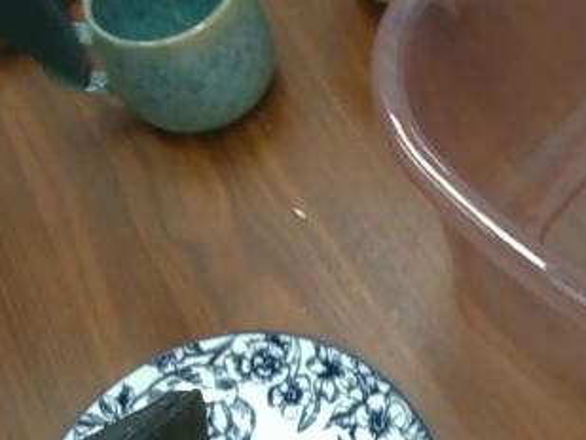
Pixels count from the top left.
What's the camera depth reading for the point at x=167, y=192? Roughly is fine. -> ~50 centimeters
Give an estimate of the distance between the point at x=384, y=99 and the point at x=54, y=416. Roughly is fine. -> ~27 centimeters
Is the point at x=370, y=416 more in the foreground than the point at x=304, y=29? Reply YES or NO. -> YES
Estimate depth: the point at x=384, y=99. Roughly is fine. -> ~30 centimeters
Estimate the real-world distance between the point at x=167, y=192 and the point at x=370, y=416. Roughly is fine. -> ~21 centimeters
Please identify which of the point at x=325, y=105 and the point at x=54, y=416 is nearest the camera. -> The point at x=54, y=416
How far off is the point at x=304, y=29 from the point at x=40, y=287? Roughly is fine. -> ~25 centimeters
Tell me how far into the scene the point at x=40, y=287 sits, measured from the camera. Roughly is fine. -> ~49 centimeters
